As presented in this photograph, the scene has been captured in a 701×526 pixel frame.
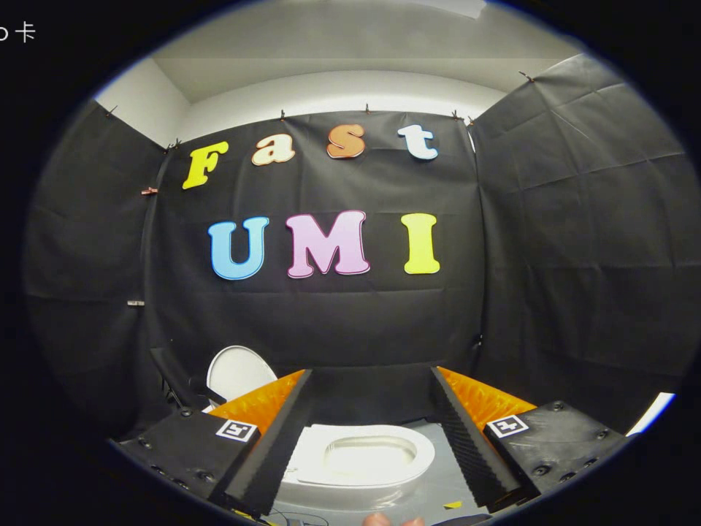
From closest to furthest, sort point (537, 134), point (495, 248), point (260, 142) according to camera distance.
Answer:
point (537, 134)
point (495, 248)
point (260, 142)

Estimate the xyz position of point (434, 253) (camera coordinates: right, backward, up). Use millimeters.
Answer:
(381, -1030, 49)

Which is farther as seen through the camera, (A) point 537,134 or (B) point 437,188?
(B) point 437,188

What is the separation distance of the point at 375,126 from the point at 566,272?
121.3 centimetres

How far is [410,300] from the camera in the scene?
3.329 ft

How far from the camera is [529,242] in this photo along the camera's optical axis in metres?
0.73

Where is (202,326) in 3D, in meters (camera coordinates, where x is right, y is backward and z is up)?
(-0.779, -1.002, -0.366)

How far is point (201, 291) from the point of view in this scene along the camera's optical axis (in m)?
1.01

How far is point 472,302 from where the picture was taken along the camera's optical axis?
1.01m

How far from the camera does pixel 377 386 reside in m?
0.99

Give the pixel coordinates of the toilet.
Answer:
[359,459]

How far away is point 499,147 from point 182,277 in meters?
1.76

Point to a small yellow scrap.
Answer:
(453, 505)

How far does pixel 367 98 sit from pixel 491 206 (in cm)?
106.7

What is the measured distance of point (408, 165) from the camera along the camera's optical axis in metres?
1.06

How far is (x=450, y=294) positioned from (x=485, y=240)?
0.36 meters

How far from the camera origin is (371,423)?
3.241ft

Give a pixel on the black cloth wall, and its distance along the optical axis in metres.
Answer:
(353,321), 1.013 metres

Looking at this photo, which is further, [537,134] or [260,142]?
[260,142]

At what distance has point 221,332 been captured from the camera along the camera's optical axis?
1.00 meters
